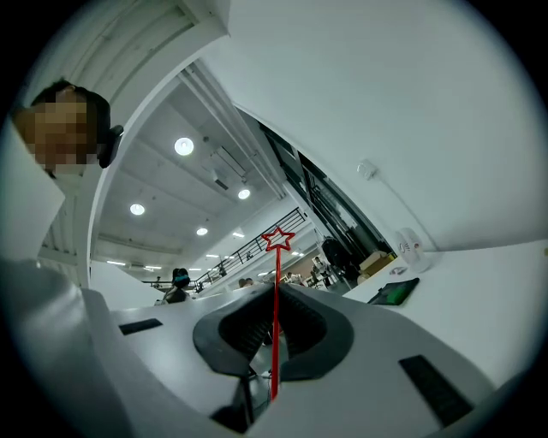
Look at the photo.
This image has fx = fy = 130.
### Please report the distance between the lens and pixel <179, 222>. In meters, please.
4.86

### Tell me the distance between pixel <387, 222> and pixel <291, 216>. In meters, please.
4.87

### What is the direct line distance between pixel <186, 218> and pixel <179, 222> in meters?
0.39

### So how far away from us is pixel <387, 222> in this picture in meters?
0.66

